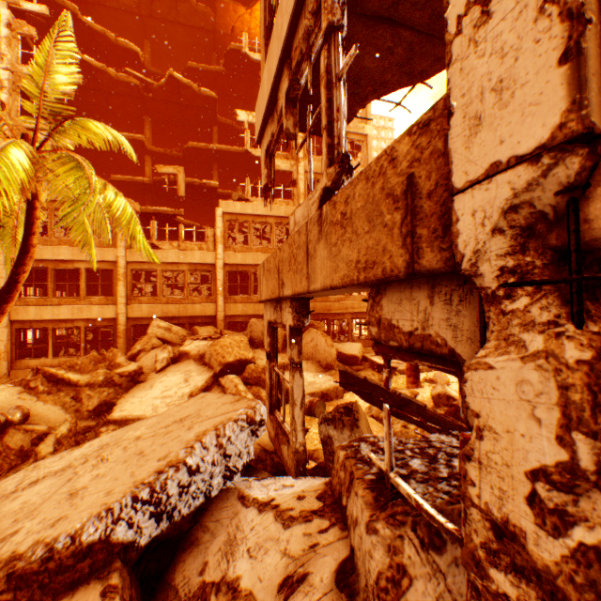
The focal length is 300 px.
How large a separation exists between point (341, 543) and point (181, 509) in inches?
60.6

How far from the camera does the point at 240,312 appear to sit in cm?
1762

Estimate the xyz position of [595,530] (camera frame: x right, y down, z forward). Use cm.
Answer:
(68, 53, 69)

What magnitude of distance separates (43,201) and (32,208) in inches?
10.9

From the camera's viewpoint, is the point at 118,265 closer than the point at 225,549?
No

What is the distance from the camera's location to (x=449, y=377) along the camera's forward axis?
13727 mm

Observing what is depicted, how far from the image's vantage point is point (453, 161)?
1.02 m

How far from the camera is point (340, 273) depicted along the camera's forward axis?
2.08m

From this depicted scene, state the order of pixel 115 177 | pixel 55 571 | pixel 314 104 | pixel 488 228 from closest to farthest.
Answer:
pixel 488 228 → pixel 55 571 → pixel 314 104 → pixel 115 177

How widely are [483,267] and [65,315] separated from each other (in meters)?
18.9

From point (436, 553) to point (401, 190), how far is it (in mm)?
1859

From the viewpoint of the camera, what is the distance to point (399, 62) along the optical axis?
4.27m

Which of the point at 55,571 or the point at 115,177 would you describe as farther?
the point at 115,177

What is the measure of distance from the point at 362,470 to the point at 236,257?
54.0 feet

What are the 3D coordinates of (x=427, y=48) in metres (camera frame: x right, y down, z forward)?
(1.71, -3.38, 4.03)

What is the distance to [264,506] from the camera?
8.48 feet

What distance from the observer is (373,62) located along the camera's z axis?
13.8 feet

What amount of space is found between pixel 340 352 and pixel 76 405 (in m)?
10.3

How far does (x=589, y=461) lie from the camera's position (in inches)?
26.6

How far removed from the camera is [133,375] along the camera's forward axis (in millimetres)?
10664

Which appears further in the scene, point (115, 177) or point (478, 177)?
point (115, 177)

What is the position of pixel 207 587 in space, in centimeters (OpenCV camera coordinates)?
(-71, 218, 228)

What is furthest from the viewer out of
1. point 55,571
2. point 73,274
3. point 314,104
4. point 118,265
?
point 73,274
